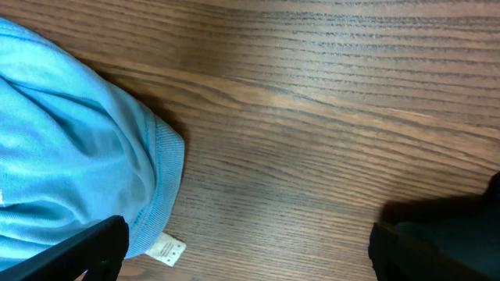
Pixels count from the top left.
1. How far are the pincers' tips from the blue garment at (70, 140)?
Approx. 13 centimeters.
